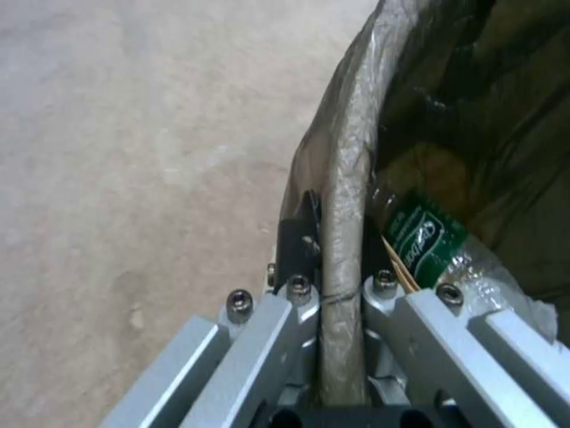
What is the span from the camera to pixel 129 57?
0.676 metres

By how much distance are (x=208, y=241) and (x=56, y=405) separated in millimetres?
253

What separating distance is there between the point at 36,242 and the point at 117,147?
179 millimetres

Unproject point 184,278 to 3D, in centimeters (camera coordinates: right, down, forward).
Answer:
(-15.2, 7.2, 44.2)

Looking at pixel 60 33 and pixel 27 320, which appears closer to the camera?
pixel 27 320

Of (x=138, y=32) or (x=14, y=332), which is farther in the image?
(x=138, y=32)

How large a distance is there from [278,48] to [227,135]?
241 millimetres

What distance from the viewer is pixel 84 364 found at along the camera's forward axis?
39.7 cm

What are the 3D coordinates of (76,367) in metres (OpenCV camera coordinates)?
(-0.287, 0.158, 0.396)

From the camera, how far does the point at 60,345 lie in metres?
0.407

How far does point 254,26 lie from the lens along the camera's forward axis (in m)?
0.733

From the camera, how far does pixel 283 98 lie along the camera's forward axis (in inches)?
24.25

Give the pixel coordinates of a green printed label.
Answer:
[423,241]

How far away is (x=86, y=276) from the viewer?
45.0 centimetres

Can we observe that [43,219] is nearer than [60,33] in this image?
Yes

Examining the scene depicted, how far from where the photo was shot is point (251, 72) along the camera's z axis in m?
0.652

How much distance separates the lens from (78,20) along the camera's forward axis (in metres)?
0.738

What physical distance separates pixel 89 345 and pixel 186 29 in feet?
1.913
